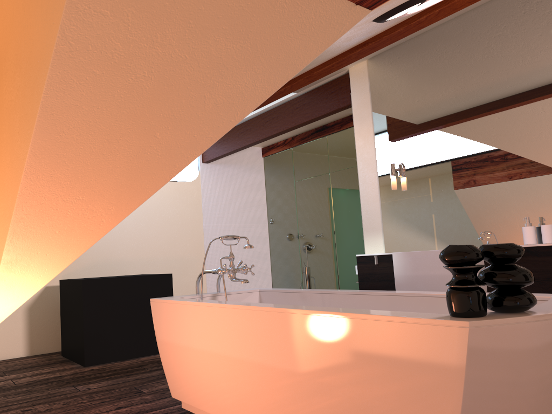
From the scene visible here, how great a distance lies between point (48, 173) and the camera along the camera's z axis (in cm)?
148

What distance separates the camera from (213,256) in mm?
6362

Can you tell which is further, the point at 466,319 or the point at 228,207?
the point at 228,207

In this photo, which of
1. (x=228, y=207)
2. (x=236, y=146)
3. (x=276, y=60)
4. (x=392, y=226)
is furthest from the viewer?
(x=228, y=207)

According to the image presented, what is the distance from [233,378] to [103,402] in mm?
1338

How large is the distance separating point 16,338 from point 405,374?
4660 millimetres

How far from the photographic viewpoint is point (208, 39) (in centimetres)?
129

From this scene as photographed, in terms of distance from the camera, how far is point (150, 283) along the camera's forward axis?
15.2ft

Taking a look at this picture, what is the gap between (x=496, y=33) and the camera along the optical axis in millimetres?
3230

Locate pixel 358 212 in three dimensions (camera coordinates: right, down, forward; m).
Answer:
(0.96, -0.16, 5.58)

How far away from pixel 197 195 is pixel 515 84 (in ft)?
13.7

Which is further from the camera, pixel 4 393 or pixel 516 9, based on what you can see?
pixel 4 393

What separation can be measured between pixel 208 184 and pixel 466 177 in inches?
150

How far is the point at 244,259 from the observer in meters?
6.66

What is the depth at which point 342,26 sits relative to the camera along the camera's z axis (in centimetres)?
142

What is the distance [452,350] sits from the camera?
51.3 inches

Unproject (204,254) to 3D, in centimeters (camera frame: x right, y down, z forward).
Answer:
(-95, 38, 628)

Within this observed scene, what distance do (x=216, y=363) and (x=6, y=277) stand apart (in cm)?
100

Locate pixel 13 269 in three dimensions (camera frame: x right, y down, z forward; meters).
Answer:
(-1.01, 0.17, 1.84)

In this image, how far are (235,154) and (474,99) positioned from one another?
3.97 metres

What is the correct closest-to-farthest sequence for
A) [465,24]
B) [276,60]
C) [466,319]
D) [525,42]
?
[466,319], [276,60], [525,42], [465,24]

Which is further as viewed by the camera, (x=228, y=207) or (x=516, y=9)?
(x=228, y=207)

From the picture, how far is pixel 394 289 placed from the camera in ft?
11.2
